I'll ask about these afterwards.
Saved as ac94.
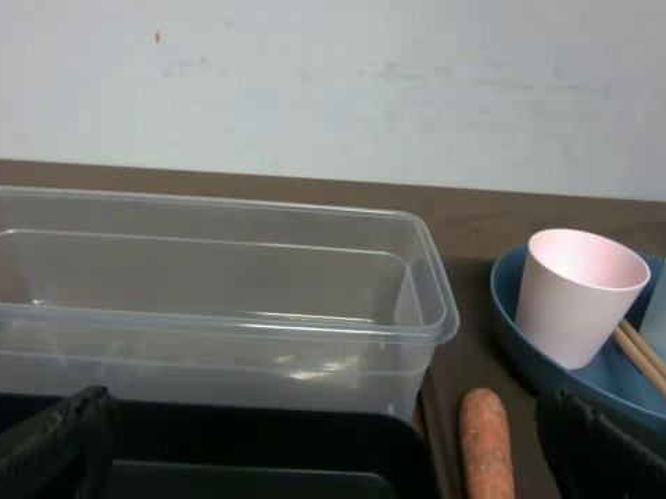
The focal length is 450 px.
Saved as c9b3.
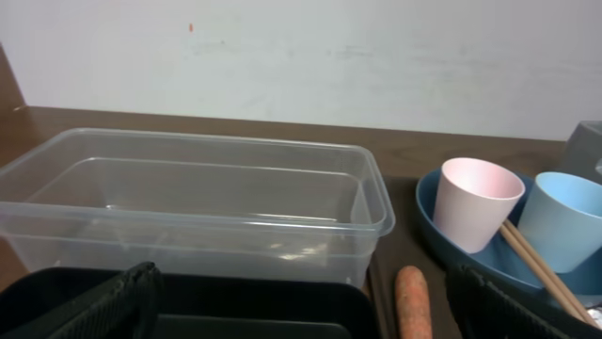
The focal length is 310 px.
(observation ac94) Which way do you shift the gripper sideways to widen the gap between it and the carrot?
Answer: left
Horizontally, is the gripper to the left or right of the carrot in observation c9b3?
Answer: left
